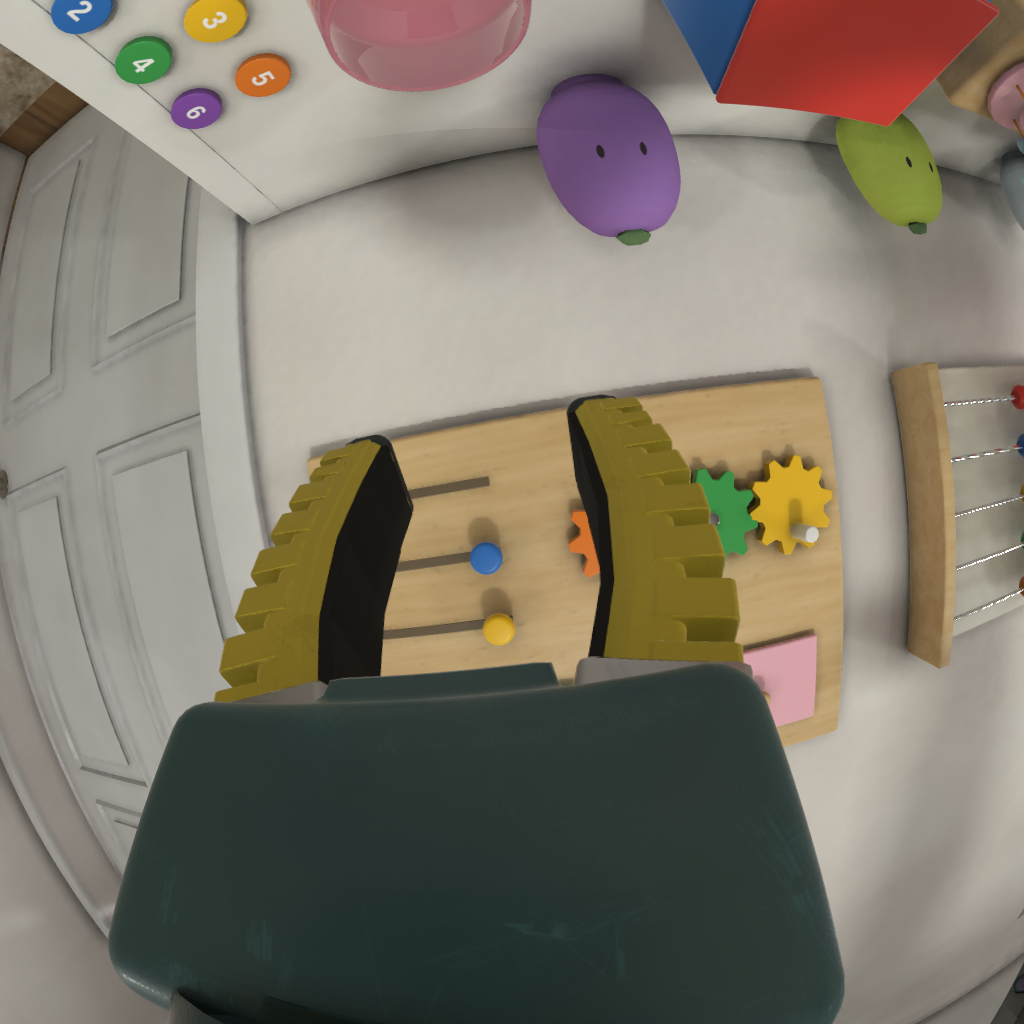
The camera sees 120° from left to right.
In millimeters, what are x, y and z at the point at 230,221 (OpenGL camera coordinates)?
(-308, 318, -408)

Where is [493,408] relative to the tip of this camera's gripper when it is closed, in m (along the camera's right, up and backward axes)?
(-0.008, 0.077, -0.277)

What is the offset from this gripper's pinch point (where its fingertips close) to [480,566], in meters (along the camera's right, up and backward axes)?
(-0.017, -0.056, -0.242)

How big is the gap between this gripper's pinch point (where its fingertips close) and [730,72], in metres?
0.242

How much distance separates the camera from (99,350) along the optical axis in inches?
22.85

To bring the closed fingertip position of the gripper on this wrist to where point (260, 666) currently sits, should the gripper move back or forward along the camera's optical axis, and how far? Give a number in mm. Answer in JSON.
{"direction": "back", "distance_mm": 67}

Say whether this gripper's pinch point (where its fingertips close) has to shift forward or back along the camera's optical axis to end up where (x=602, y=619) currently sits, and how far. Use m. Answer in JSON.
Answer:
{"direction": "back", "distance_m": 0.067}

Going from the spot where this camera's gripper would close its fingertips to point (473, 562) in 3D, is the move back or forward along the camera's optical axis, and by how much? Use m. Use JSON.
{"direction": "forward", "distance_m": 0.243}

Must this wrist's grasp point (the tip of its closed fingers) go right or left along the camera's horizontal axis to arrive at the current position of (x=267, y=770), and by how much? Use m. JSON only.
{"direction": "left", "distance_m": 0.020}

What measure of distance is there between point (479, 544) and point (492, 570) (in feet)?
0.075

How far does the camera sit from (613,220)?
1.012ft

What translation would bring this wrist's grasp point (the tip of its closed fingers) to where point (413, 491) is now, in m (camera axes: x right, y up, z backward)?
(-0.076, 0.004, -0.268)

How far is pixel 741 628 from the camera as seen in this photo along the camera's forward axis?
15.63 inches

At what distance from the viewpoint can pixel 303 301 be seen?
0.423m

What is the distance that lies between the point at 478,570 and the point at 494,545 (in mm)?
24

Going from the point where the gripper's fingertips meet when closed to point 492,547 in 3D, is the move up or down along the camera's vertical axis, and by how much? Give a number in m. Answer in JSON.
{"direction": "down", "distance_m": 0.041}

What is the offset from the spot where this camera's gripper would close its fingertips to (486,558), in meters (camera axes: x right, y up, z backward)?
(-0.012, -0.049, -0.242)

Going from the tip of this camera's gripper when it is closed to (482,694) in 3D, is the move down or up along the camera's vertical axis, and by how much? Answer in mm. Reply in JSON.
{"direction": "down", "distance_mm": 34}

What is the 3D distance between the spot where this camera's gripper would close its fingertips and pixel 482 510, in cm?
26.8

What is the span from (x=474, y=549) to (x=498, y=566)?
0.076 ft
